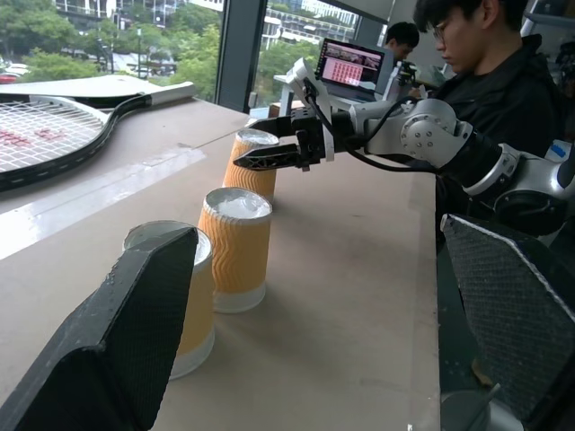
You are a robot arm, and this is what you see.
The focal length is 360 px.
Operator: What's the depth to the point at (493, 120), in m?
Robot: 0.795 metres from the camera.
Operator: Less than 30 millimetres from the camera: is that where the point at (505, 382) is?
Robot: nope
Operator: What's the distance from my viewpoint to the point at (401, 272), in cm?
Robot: Maybe 39.3 centimetres.
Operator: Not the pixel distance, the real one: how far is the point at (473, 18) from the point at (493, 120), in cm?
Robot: Roughly 25.4 centimetres.
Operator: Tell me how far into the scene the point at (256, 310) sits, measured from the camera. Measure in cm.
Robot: Estimated at 29.8 centimetres.
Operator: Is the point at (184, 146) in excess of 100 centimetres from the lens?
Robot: nope
